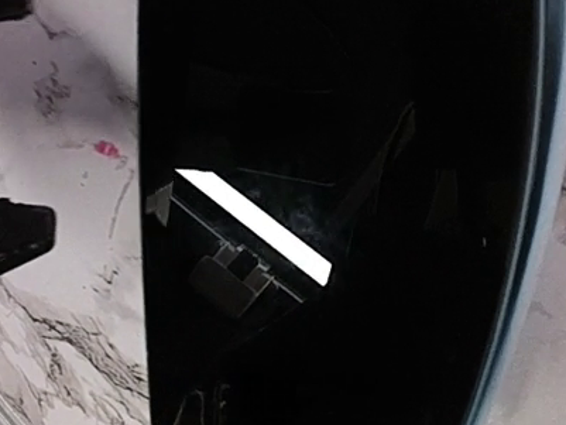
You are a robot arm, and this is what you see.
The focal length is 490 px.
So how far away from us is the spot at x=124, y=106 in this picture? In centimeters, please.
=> I'd say 11.5 centimeters.
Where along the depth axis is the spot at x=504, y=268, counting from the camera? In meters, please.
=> It's 0.079 meters away.
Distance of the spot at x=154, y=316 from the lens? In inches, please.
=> Around 4.2 inches.
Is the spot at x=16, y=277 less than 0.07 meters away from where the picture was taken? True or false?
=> false
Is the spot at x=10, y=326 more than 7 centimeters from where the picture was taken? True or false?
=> true
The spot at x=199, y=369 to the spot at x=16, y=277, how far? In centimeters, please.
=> Approximately 9.0 centimeters.
